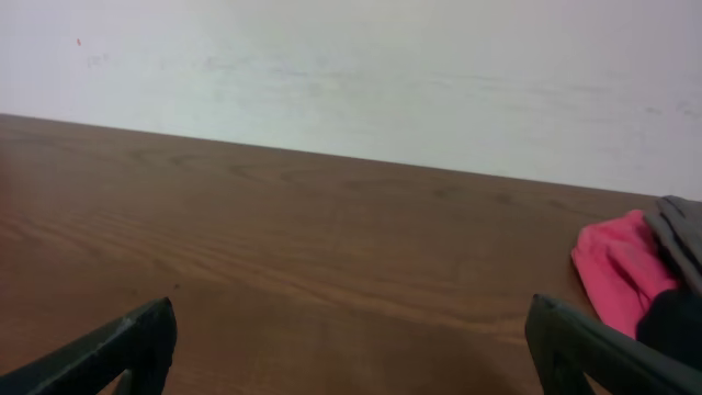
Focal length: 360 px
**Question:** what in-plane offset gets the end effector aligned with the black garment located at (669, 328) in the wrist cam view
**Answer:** right: 27.4 cm and down: 15.7 cm

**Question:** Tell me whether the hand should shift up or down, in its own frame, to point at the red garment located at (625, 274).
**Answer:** down

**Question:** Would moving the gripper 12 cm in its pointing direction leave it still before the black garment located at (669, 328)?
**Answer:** yep

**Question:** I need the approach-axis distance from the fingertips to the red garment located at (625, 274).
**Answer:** about 23.1 cm

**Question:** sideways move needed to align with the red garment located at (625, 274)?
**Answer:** right: 28.9 cm

